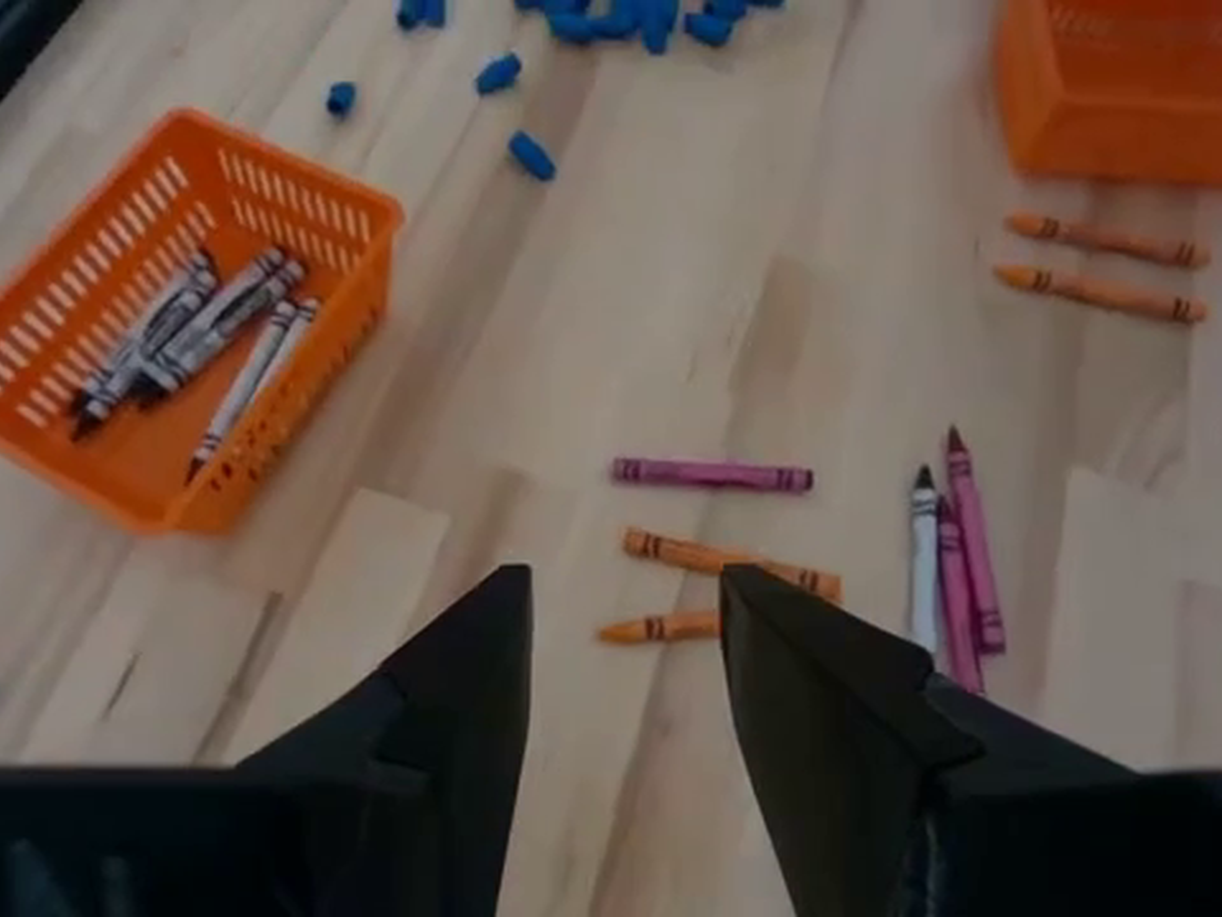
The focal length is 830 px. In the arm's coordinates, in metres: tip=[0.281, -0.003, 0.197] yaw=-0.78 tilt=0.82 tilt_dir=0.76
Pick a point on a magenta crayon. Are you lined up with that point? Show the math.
Magenta crayon: at (714, 477)
Spot straight below the gripper: (576, 779)
Gap right in the image ≈ 0.054 m
Gap up in the image ≈ 0.111 m
Image right, in the arm's axes = (cos(yaw), sin(yaw)) = (cos(-0.78), sin(-0.78)) = (0.711, -0.703)
Image up, in the arm's axes = (-sin(yaw), cos(yaw)) = (0.703, 0.711)
Move = gap right × image right + gap up × image up = 0.054 × (0.711, -0.703) + 0.111 × (0.703, 0.711) = (0.116, 0.041) m
New position = tip + move = (0.281, -0.003) + (0.116, 0.041) = (0.397, 0.038) m
Length of the move = √(0.116² + 0.041²) = 0.123 m
Lined up (within 0.02 m)? 0.123 ≥ 0.02, so no
